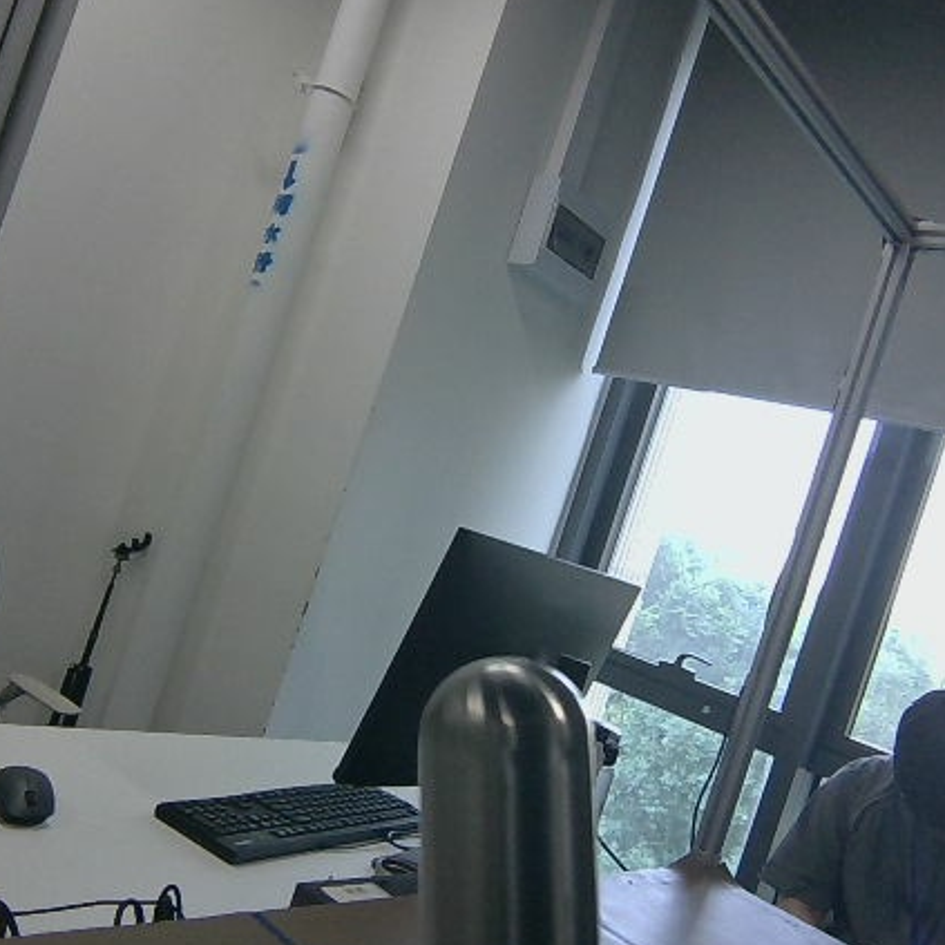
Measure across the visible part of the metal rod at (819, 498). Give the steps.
Real size ≈ 88.3 cm
Endpoints: (703, 859), (900, 247)
Size in pixels = sqrt((900 - 703)^2 + (859 - 247)^2) = 643 px
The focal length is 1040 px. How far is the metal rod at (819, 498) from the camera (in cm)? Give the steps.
Distance = focal length * real size / size in pixels = 1040 * 88.3 / 643 = 142.8 cm
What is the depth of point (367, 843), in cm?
142.1
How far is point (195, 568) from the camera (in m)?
2.77
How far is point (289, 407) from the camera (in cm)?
268.4
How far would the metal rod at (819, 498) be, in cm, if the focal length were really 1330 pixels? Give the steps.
Distance = focal length * real size / size in pixels = 1330 * 88.3 / 643 = 182.6 cm
